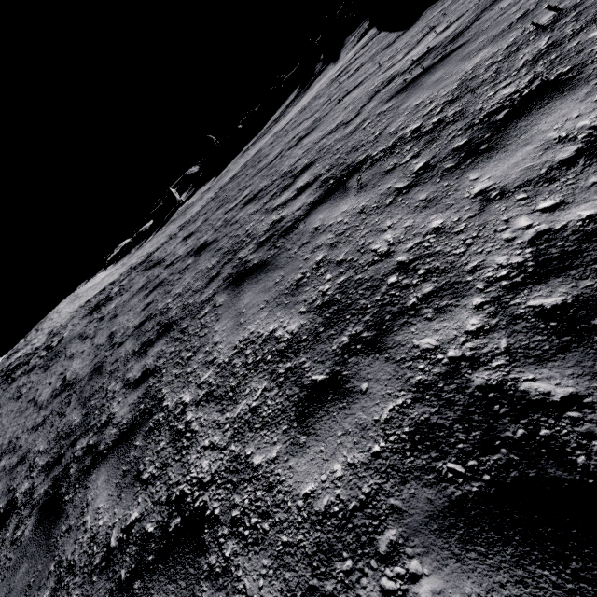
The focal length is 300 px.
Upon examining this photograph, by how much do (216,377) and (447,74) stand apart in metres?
4.83

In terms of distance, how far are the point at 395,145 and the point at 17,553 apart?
7.13 meters

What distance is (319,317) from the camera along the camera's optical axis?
8.17ft

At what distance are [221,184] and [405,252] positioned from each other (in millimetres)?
21544

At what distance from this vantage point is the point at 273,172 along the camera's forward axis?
8125mm

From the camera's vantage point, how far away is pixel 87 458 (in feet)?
14.0

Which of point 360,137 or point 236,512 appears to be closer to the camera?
point 236,512

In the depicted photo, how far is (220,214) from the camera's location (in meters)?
9.97

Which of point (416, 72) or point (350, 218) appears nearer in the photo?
point (350, 218)

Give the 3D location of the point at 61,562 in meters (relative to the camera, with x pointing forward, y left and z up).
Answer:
(2.97, 2.36, -2.62)

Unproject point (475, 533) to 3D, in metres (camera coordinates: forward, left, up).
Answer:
(1.05, -0.62, -0.83)

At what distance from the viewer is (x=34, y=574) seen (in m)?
3.21

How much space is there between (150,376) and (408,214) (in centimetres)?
426

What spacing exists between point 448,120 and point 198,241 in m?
7.77

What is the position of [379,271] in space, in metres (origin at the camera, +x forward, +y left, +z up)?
(2.32, -0.63, 0.21)

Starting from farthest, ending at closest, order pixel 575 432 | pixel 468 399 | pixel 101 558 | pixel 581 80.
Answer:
pixel 101 558, pixel 581 80, pixel 468 399, pixel 575 432

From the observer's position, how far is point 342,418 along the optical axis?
1723 millimetres

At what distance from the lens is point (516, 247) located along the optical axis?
5.36ft

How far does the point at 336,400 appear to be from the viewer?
1834mm

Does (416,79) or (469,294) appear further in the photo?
(416,79)

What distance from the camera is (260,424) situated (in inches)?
85.5

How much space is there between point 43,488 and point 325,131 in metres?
8.72

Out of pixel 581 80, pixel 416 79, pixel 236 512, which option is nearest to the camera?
pixel 236 512
